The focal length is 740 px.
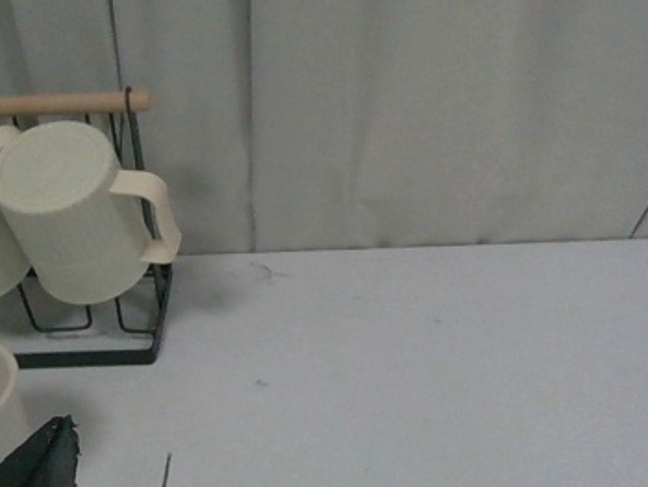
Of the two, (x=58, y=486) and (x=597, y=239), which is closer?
(x=58, y=486)

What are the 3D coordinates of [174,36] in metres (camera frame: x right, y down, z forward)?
(-0.106, -0.146, 0.517)

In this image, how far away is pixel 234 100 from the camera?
21.72 inches

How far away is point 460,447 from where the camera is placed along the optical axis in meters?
0.452

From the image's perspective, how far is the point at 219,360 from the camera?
1.711ft

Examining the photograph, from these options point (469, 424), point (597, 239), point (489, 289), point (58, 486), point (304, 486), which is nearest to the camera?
point (58, 486)

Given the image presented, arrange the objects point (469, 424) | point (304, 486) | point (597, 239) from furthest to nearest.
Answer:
point (597, 239) > point (469, 424) > point (304, 486)

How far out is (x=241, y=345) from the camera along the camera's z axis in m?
0.537

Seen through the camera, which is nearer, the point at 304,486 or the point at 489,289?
the point at 304,486

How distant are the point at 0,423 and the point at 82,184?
0.459 ft

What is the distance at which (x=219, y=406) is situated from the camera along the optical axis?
1.579ft

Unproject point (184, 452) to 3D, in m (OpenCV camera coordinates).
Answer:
(-0.086, 0.128, 0.445)

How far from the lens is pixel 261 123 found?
0.560 meters

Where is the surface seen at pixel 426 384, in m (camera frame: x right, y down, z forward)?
(0.069, 0.096, 0.503)

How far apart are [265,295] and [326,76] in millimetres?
179

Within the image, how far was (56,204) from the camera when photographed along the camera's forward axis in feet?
1.341

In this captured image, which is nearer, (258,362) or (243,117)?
(258,362)

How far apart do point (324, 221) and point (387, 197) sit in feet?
0.188

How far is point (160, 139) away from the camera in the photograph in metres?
0.565

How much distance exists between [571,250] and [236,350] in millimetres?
317

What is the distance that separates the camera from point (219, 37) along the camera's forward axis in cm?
52.2

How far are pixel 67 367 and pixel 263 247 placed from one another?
202 millimetres

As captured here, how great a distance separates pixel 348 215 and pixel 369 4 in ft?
0.599
